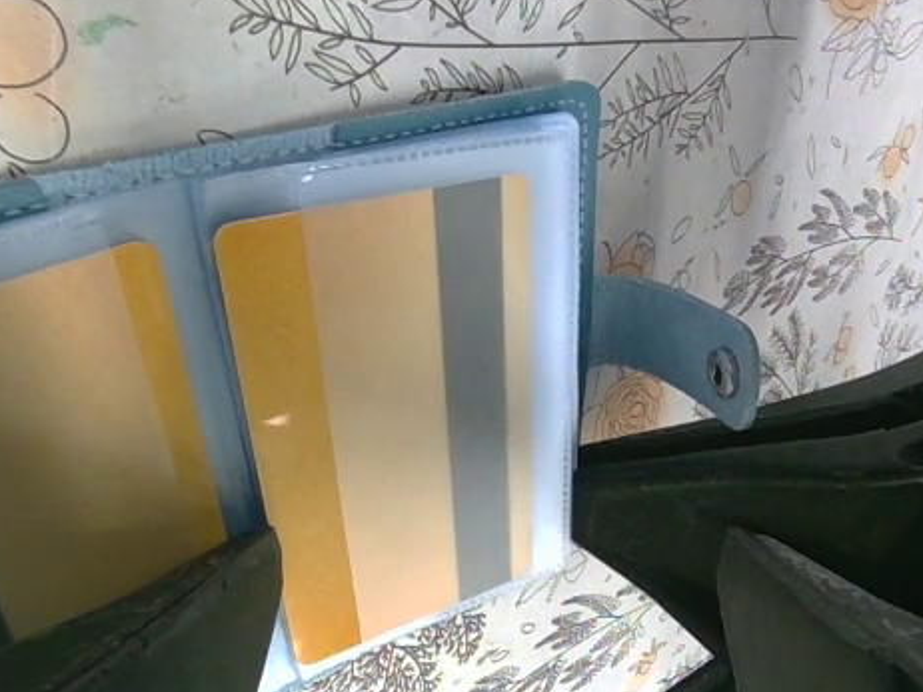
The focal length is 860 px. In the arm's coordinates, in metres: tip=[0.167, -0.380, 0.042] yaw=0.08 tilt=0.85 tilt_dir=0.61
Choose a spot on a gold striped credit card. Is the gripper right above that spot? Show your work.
Gold striped credit card: at (376, 287)
Going straight down, the gripper lands at: (423, 507)
Gap right in the picture ≈ -0.007 m
Gap up in the picture ≈ 0.045 m
Picture right, in the arm's axes = (cos(yaw), sin(yaw)) = (cos(0.08), sin(0.08)) = (0.997, 0.080)
Picture up, in the arm's axes = (-sin(yaw), cos(yaw)) = (-0.080, 0.997)
Move = gap right * picture right + gap up * picture up = -0.007 * (0.997, 0.080) + 0.045 * (-0.080, 0.997) = (-0.011, 0.044) m
Target = tip + move = (0.167, -0.380) + (-0.011, 0.044) = (0.156, -0.336) m
Length of the move = sqrt((-0.011)^2 + 0.044^2) = 0.045 m
Lined up (within 0.02 m)? 0.045 >= 0.02, so no
